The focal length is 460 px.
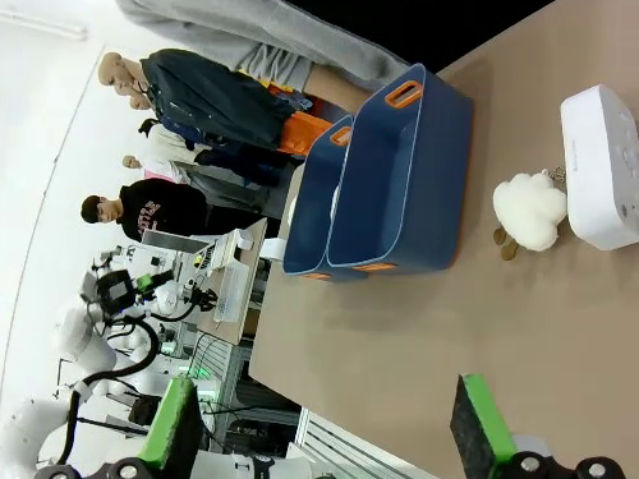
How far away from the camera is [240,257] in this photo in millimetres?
2436

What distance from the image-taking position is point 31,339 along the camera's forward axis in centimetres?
389.9

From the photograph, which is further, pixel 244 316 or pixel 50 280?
pixel 50 280

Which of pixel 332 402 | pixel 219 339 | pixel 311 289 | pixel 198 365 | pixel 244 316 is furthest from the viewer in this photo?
pixel 198 365

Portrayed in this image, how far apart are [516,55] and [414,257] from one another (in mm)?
304

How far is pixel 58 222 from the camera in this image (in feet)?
13.44

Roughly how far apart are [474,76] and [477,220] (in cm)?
23.3

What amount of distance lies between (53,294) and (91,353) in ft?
12.36

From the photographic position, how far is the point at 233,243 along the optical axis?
2603 millimetres

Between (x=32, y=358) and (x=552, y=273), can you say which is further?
(x=32, y=358)

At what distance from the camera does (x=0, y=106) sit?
3.76 metres

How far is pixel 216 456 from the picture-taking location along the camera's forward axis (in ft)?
3.18

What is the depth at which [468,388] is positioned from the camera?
0.12m

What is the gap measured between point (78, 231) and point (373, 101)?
14.029 feet

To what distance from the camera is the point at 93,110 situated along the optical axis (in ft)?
14.04

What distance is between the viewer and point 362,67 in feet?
2.48

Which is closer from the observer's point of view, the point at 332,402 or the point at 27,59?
the point at 332,402

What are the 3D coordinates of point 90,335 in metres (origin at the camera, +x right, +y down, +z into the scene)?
(-0.511, 0.210, 0.932)

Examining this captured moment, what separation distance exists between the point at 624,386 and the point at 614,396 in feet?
0.04

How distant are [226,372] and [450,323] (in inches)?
69.54

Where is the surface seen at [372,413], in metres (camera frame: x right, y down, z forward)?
(0.077, 0.248, 0.630)

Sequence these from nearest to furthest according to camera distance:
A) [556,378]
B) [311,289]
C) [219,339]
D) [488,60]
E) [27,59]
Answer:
[556,378]
[488,60]
[311,289]
[219,339]
[27,59]

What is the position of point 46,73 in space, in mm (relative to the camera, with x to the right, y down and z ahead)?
(-2784, -1736, 3985)
